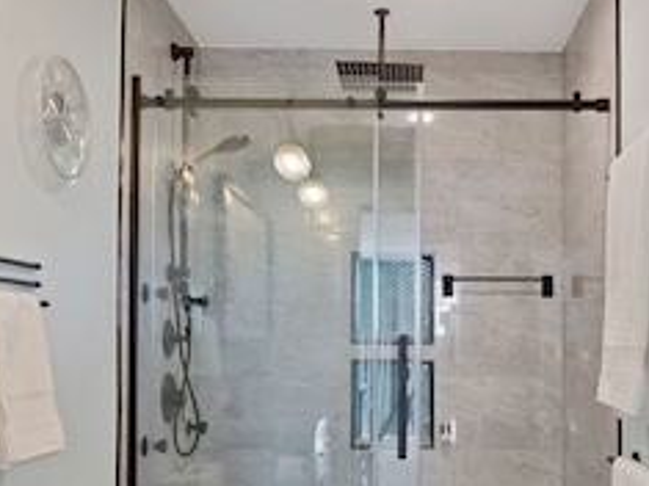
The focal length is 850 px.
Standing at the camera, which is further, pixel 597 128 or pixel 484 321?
pixel 484 321

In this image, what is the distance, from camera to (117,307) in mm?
2713

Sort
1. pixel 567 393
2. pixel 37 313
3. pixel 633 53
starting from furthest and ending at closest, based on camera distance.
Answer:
pixel 567 393 > pixel 633 53 > pixel 37 313

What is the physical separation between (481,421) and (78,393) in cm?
175

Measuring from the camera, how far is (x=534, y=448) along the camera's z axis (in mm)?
3409

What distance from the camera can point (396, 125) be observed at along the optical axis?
287 cm

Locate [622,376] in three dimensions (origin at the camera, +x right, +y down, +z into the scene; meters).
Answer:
(0.75, 0.34, 2.04)

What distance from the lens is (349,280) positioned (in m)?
2.88

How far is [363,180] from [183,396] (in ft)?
3.11

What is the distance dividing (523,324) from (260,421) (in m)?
1.23

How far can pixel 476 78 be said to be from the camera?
145 inches

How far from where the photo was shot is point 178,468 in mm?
2855

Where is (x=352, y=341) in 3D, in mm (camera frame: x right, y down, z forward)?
(102, 339, 2868)

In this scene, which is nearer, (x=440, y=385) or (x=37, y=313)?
(x=37, y=313)

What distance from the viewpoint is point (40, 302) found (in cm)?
203

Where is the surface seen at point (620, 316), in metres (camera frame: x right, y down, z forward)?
(0.76, 0.19, 2.10)

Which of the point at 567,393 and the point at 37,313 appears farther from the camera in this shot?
the point at 567,393

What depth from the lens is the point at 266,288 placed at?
2928mm

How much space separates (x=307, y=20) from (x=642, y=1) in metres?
1.36

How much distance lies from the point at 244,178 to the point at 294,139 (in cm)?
21

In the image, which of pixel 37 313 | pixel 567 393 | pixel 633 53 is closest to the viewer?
pixel 37 313

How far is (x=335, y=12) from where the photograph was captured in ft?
10.7

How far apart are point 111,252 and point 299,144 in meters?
0.72
